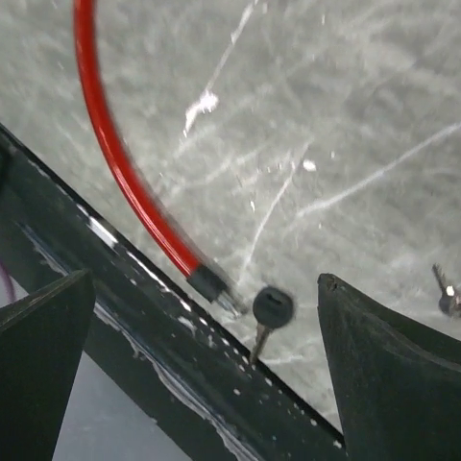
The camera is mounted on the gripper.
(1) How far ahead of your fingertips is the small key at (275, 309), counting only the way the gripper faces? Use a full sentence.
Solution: In the gripper's forward direction, the gap from the tips to the small key at (275, 309) measures 0.058 m.
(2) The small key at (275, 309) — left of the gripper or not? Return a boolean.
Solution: false
